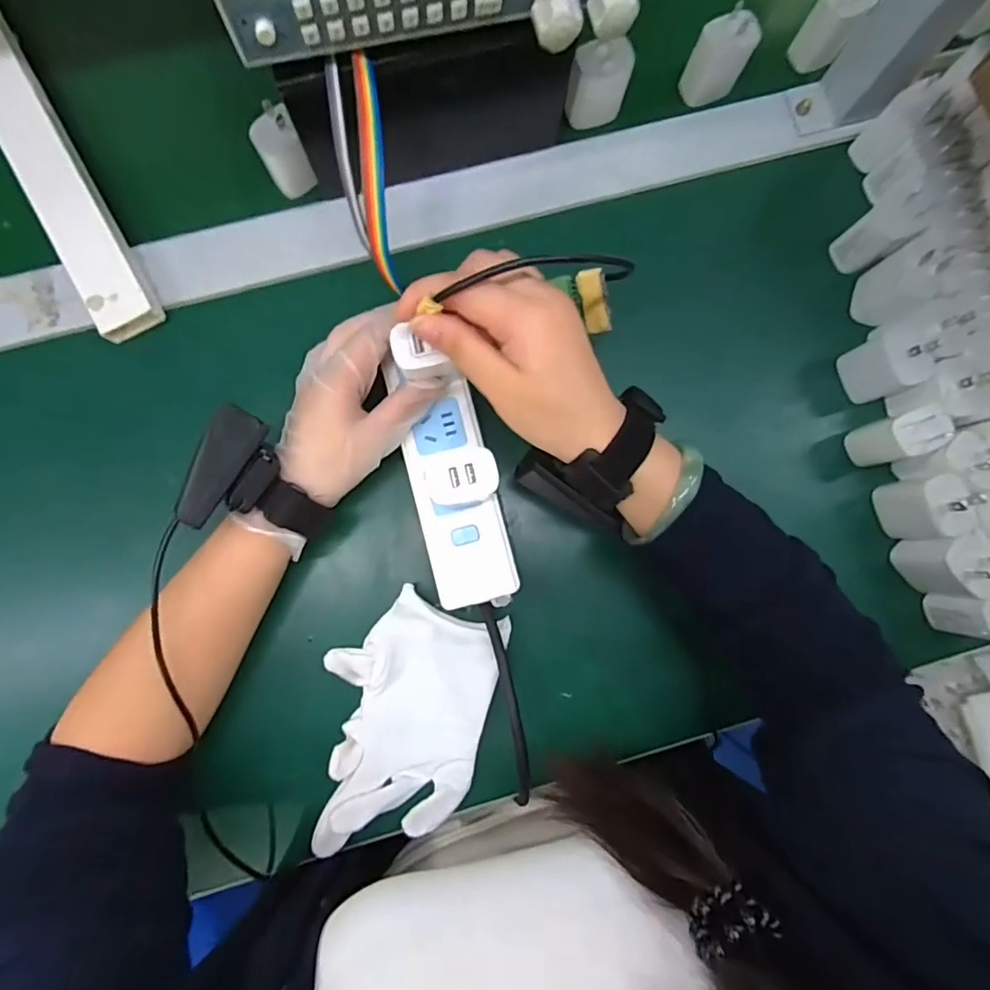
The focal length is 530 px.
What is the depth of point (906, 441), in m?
0.357
